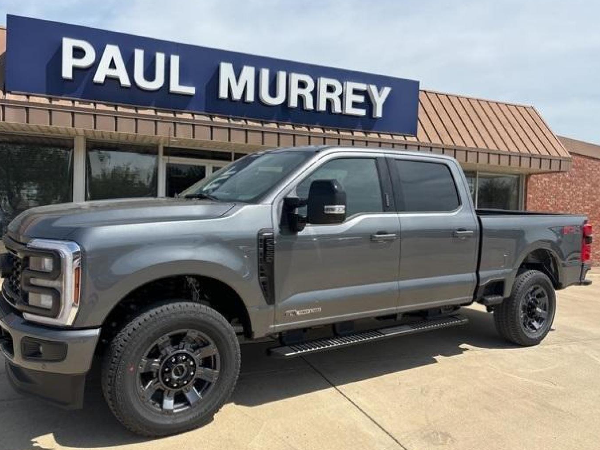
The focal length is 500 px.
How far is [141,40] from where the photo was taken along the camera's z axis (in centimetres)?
867

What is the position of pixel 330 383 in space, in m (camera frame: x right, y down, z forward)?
(0.26, 1.37, 4.34)

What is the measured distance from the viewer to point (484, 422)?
363 cm

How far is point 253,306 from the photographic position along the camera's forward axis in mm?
3593

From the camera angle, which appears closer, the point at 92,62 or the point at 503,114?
the point at 92,62

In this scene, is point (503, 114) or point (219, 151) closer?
point (219, 151)

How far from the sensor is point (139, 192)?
401 inches

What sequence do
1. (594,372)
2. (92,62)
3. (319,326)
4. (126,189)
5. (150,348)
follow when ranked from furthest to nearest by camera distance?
(126,189) → (92,62) → (594,372) → (319,326) → (150,348)

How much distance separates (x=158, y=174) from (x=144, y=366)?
7581 mm

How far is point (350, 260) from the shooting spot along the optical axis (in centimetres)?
403

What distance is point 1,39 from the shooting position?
28.3 ft

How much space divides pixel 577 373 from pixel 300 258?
121 inches

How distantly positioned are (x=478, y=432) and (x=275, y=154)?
8.86 feet

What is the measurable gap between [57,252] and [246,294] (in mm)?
1256

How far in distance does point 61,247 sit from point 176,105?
649cm

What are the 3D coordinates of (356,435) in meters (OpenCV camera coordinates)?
(0.38, 1.42, 3.39)

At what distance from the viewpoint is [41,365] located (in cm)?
298

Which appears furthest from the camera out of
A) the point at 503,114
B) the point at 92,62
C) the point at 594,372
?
the point at 503,114

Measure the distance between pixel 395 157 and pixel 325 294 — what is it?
1.54 m

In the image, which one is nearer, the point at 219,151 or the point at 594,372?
the point at 594,372

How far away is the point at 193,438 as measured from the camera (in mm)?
3287

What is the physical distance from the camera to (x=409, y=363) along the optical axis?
4.91m

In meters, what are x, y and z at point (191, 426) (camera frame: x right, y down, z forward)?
(-0.73, 1.35, 3.35)
